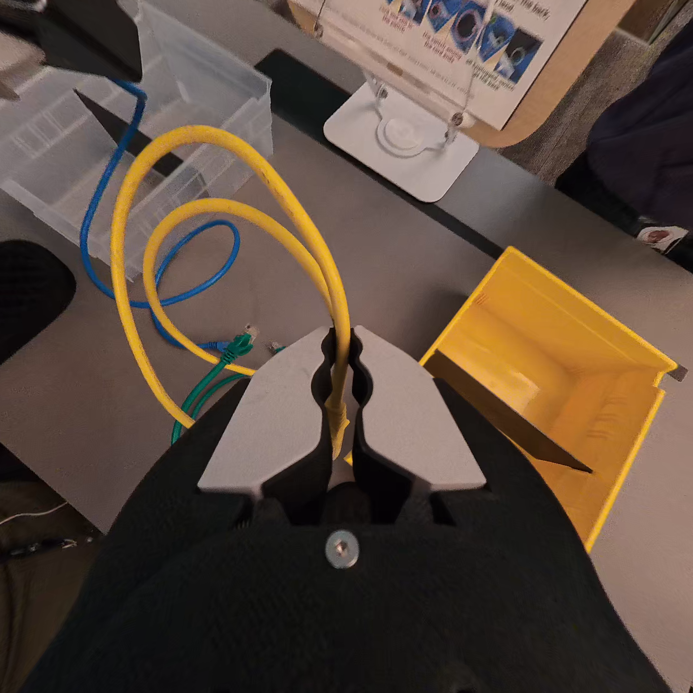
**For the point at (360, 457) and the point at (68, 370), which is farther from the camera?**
The point at (68, 370)

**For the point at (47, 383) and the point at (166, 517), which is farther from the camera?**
The point at (47, 383)

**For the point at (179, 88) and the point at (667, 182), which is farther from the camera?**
The point at (179, 88)

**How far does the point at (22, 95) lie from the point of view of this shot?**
~13.1in

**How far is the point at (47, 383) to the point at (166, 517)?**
~17.3in

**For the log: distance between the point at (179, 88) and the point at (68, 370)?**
~18.1in

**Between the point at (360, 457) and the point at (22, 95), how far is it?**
~21.8in

